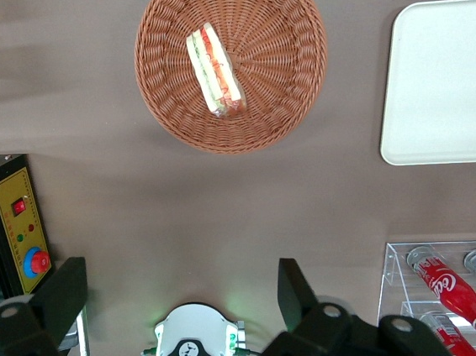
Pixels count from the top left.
[request] Across and up/down, how far is the sandwich at <215, 71> from where the TCP is pointing?
[reply] To center the sandwich at <215, 71> on the tool axis, the gripper moves 2.3 cm to the right and 12.4 cm up.
[request] Forward gap along the gripper's pointing direction between gripper tips and the sandwich at <215, 71>?
[reply] To be level with the sandwich at <215, 71>, the gripper must still advance 32.1 cm.
